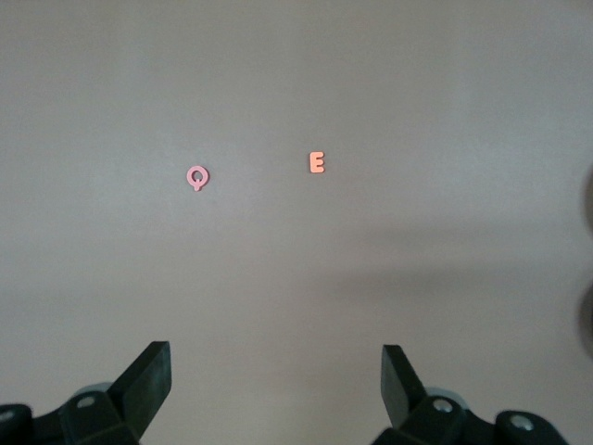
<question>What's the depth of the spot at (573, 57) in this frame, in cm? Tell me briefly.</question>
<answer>The depth of the spot at (573, 57) is 55.9 cm.</answer>
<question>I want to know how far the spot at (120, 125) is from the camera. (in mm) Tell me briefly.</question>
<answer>The distance from the camera to the spot at (120, 125) is 565 mm.</answer>
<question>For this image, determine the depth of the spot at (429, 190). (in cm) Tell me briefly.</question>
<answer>The estimated depth of the spot at (429, 190) from the camera is 57.2 cm.</answer>
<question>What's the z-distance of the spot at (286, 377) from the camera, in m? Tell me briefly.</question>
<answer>Measured from the camera, the spot at (286, 377) is 0.593 m away.</answer>
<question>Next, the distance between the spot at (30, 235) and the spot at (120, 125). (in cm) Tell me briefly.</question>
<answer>The distance from the spot at (30, 235) to the spot at (120, 125) is 23.3 cm.</answer>
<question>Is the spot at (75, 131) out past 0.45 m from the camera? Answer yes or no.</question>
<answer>Yes.</answer>
